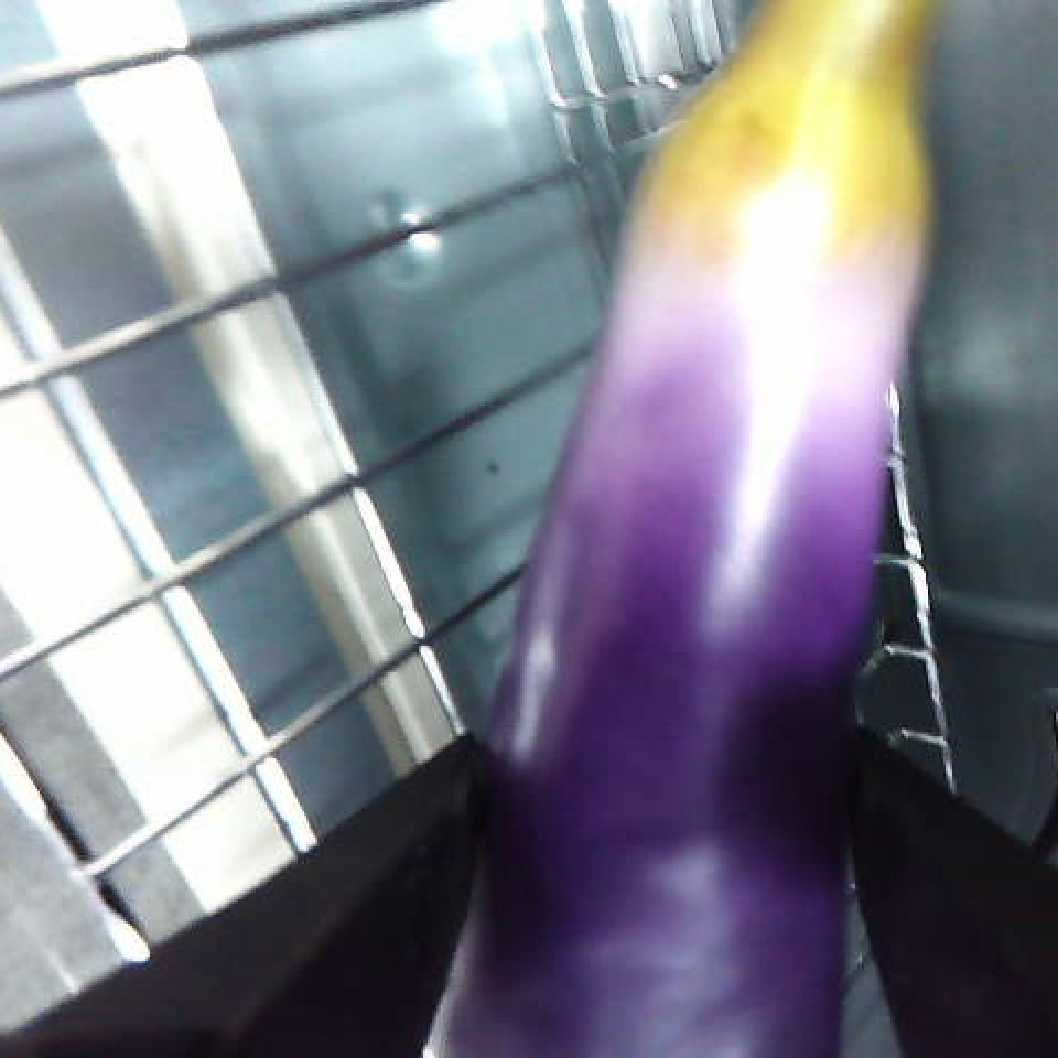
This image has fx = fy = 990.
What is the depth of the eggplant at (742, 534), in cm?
10.3
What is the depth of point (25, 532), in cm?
16.1
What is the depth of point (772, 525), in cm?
9.8
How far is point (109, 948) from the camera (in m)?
0.18
